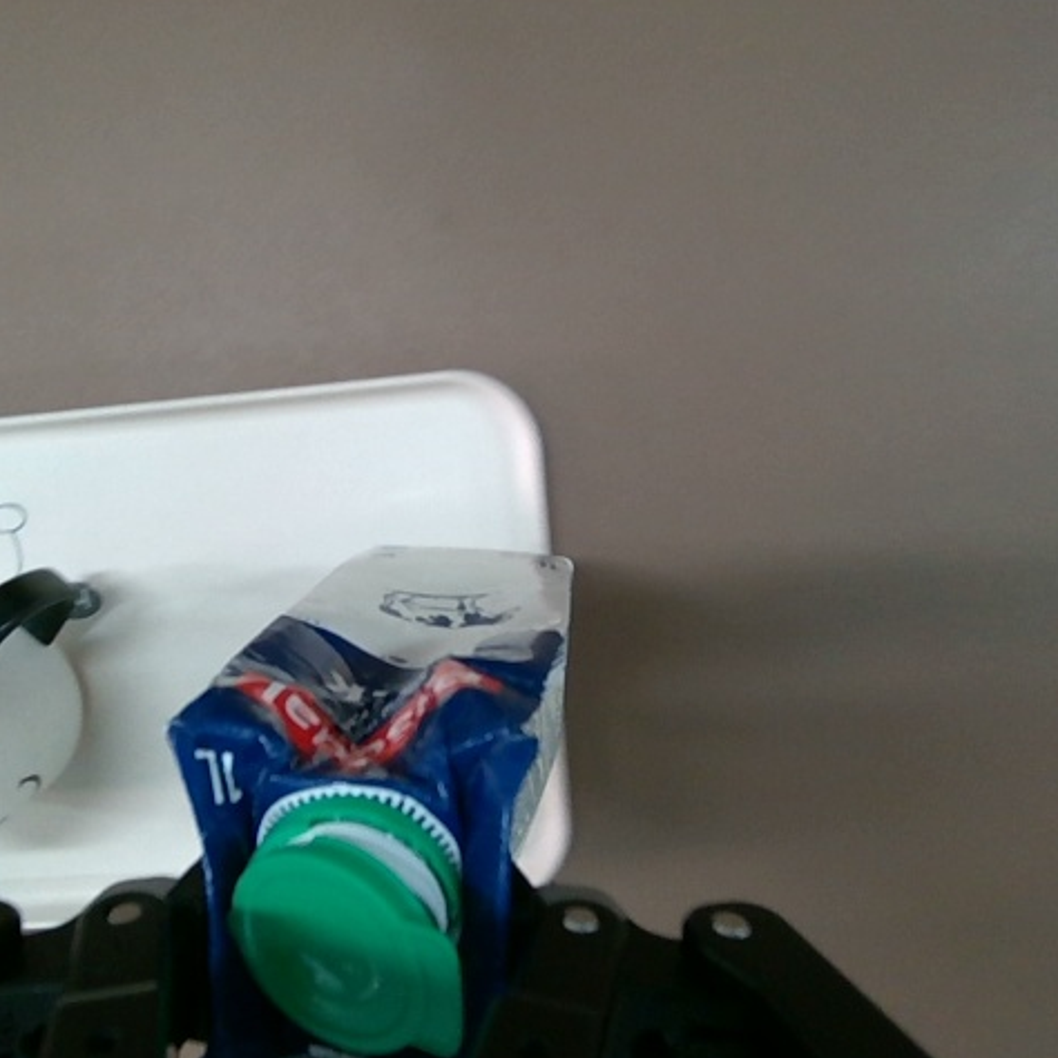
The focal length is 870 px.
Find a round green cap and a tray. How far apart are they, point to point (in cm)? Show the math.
Round green cap: at (344, 918), depth ≈ 10.4 cm
Tray: at (202, 512), depth ≈ 36.0 cm
Offset in the image plane ≈ 10.0 cm
Depth offset = 36.0 - 10.4 = 25.6 cm
Total distance = √(offset in the image plane² + depth offset²) = √(10.0² + 25.6²) = 27.5 cm
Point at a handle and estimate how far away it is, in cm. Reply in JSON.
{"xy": [36, 601], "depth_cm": 31.5}
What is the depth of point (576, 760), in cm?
36.3
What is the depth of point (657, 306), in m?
0.341
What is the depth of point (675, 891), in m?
0.366
